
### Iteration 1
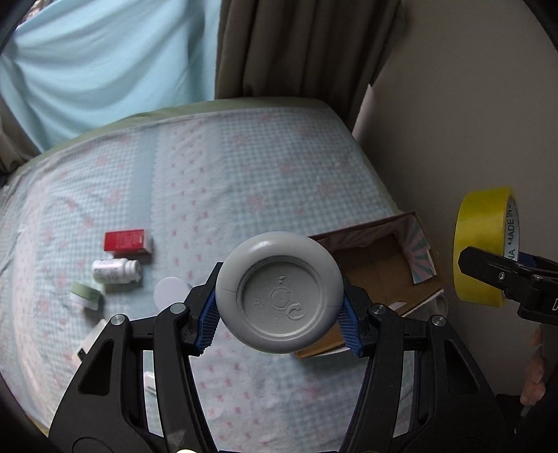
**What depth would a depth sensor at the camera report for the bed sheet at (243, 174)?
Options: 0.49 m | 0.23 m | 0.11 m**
0.49 m


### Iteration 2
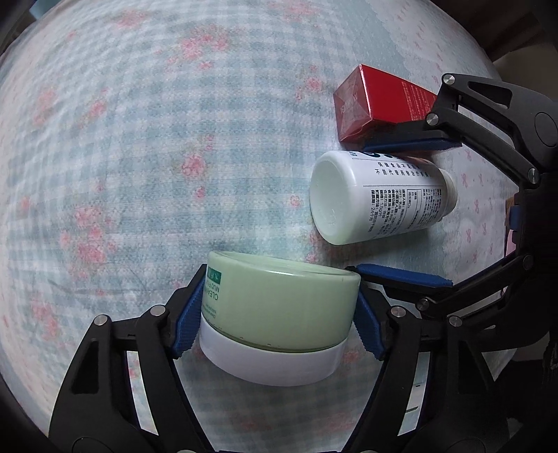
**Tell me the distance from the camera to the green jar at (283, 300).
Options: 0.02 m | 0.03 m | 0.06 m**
0.06 m

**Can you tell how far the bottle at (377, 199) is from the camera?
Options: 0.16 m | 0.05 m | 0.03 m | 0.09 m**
0.09 m


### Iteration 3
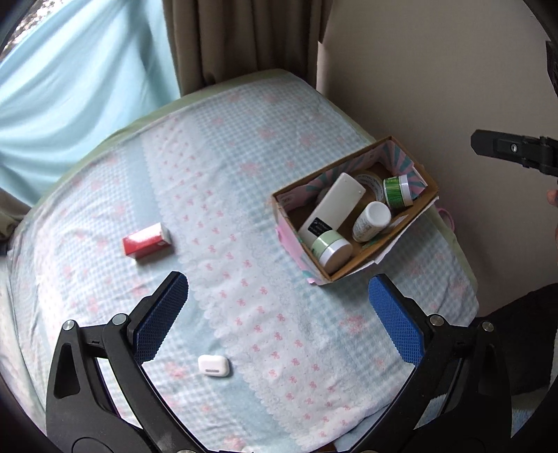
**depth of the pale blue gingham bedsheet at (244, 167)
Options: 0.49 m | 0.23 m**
0.49 m

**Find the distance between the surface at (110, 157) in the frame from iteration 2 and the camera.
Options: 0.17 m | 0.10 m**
0.10 m

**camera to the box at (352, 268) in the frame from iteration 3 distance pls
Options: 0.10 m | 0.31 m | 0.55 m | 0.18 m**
0.31 m

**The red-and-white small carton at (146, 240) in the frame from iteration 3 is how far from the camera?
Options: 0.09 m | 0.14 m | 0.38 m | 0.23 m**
0.38 m

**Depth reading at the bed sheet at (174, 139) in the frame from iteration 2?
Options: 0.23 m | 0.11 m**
0.11 m

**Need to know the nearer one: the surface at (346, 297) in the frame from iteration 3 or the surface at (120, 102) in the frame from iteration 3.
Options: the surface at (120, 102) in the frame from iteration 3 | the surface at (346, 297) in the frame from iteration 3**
the surface at (346, 297) in the frame from iteration 3

